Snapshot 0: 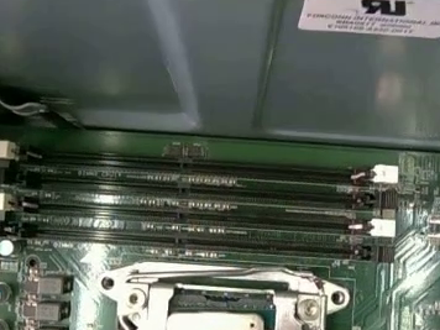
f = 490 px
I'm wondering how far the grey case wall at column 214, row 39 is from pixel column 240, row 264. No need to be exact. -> 11 cm
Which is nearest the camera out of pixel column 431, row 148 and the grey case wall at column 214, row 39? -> the grey case wall at column 214, row 39
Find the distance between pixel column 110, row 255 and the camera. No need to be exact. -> 20 cm
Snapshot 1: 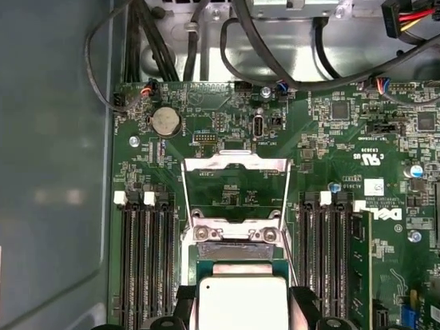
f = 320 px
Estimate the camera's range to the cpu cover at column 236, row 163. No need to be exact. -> 22 cm
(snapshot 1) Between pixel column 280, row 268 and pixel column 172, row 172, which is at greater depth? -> pixel column 172, row 172
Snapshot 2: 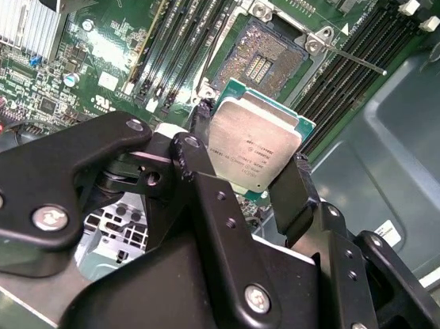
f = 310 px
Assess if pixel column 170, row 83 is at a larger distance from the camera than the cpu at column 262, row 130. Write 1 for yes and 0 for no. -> 1
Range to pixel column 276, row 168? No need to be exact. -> 15 cm
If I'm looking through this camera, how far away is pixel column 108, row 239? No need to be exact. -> 24 cm
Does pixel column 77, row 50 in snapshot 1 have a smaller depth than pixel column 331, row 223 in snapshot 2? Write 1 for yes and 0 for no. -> 0
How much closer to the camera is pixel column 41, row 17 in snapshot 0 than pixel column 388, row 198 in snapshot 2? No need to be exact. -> 8 cm
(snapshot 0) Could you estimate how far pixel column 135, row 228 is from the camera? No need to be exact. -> 20 cm
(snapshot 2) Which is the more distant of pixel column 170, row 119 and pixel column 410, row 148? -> pixel column 170, row 119
